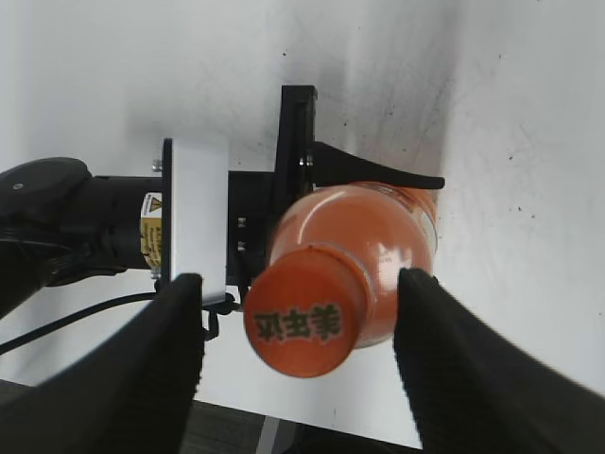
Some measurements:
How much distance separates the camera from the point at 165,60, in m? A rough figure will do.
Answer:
0.38 m
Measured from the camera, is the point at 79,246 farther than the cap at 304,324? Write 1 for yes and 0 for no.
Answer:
1
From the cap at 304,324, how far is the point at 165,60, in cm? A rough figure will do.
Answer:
33 cm
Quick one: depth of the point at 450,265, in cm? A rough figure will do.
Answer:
34 cm
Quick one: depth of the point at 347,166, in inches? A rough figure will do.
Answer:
9 in
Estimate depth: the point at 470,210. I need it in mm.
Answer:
327 mm
